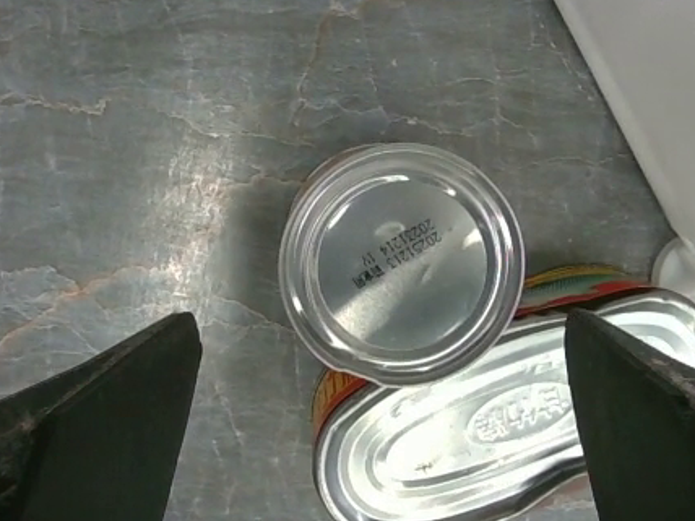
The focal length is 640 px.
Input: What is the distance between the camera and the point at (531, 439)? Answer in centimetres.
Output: roughly 21.0 cm
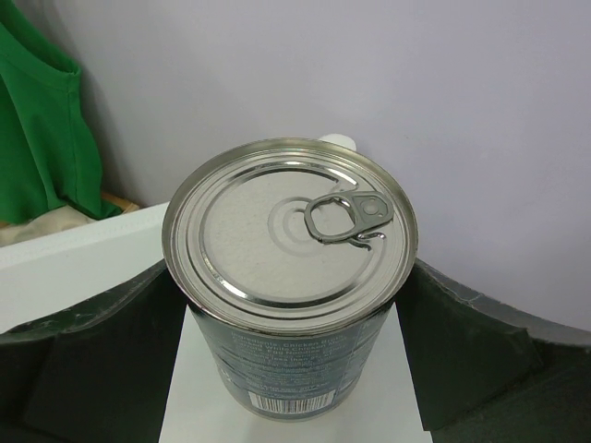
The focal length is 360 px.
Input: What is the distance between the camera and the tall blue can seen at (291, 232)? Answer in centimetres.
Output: roughly 12.4 cm
